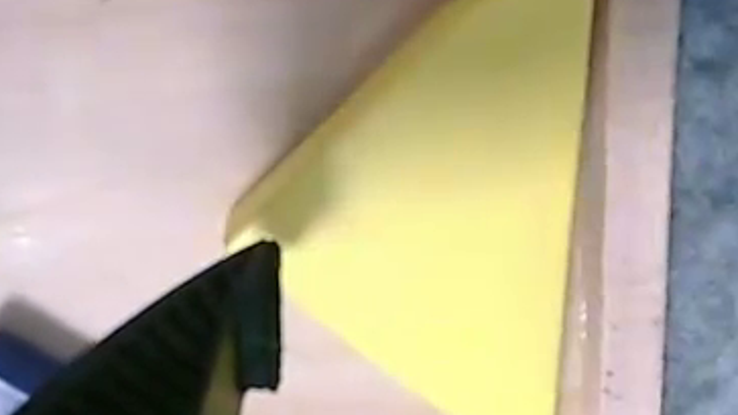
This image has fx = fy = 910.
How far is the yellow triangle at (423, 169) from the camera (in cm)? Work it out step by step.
True size ≈ 4.2 cm
Edges: (286, 157), (573, 184)
Size in the image = √((573 - 286)² + (184 - 157)²) = 288 px
Depth = focal length · true size / size in the image = 910 · 4.2 / 288 = 13.3 cm
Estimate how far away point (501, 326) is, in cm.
13.8
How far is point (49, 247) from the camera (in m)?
0.135
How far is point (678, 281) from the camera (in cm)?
15.1
